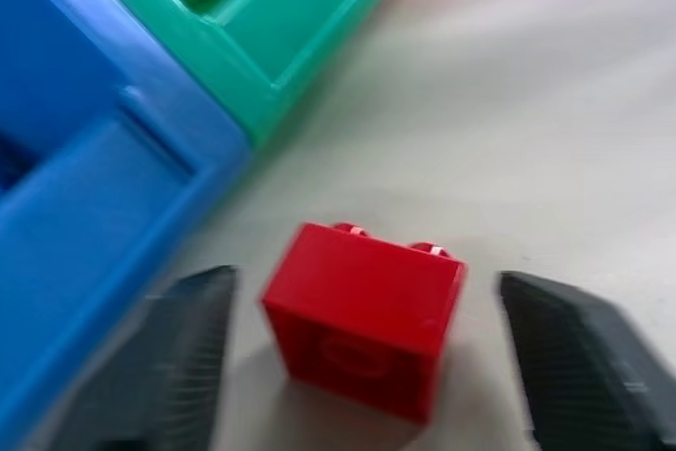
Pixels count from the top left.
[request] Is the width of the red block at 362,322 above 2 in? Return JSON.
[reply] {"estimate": false}
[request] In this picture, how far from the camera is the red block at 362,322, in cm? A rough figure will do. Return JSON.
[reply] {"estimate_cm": 9}
